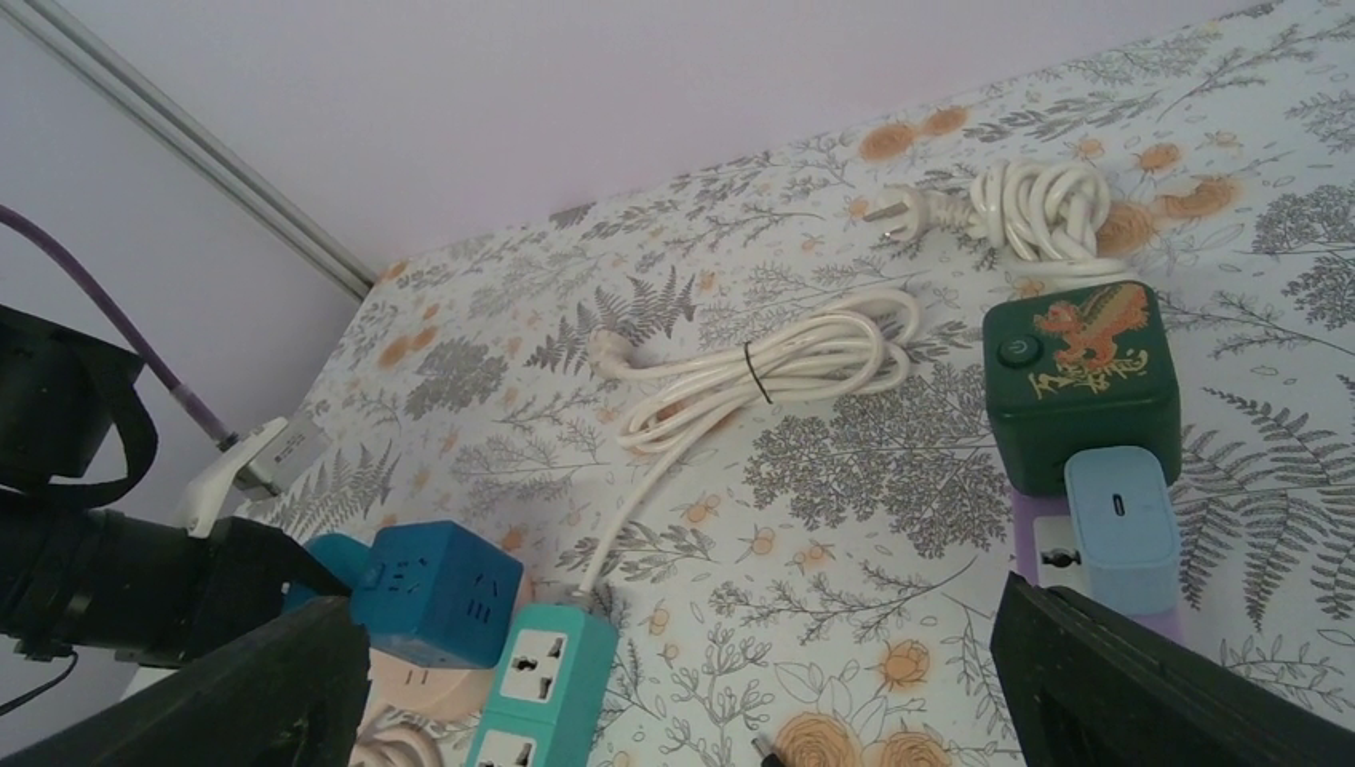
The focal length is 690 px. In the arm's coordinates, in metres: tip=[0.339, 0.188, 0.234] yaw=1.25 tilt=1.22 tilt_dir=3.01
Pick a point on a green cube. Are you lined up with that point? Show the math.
Green cube: at (1079, 374)
Where the gripper would land if lowered vertically: below the picture
Gap right in the picture ~ 0.079 m
Gap up in the picture ~ 0.120 m
Picture right, in the arm's axes = (cos(yaw), sin(yaw)) = (cos(1.25), sin(1.25)) = (0.315, 0.949)
Picture up, in the arm's axes = (-sin(yaw), cos(yaw)) = (-0.949, 0.315)
Move = gap right * picture right + gap up * picture up = 0.079 * (0.315, 0.949) + 0.120 * (-0.949, 0.315) = (-0.089, 0.113) m
Target = tip + move = (0.339, 0.188) + (-0.089, 0.113) = (0.250, 0.301) m
Length of the move = sqrt((-0.089)**2 + 0.113**2) = 0.144 m
Lined up (within 0.02 m)? 0.144 >= 0.02, so no
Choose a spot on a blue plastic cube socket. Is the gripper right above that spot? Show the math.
Blue plastic cube socket: at (435, 592)
Where the gripper would land if lowered vertically: below the picture
Gap right in the picture ~ -0.213 m
Gap up in the picture ~ 0.109 m
Picture right, in the arm's axes = (cos(yaw), sin(yaw)) = (cos(1.25), sin(1.25)) = (0.315, 0.949)
Picture up, in the arm's axes = (-sin(yaw), cos(yaw)) = (-0.949, 0.315)
Move = gap right * picture right + gap up * picture up = -0.213 * (0.315, 0.949) + 0.109 * (-0.949, 0.315) = (-0.171, -0.168) m
Target = tip + move = (0.339, 0.188) + (-0.171, -0.168) = (0.168, 0.020) m
Length of the move = sqrt((-0.171)**2 + (-0.168)**2) = 0.240 m
Lined up (within 0.02 m)? 0.240 >= 0.02, so no
